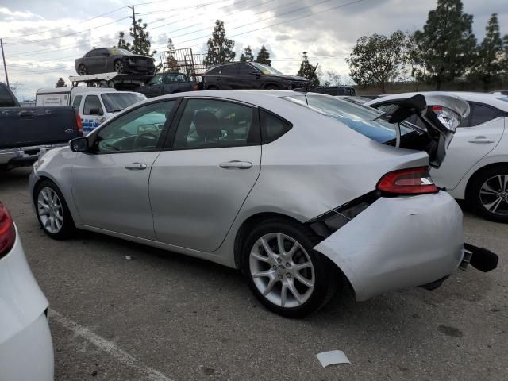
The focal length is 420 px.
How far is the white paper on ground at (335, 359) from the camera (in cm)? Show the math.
Endpoints: (318, 360), (346, 356)
True size ≈ 17.6 cm
Size in the image = √((346 - 318)² + (360 - 356)²) = 28 px
Depth = focal length · true size / size in the image = 420 · 17.6 / 28 = 264.0 cm
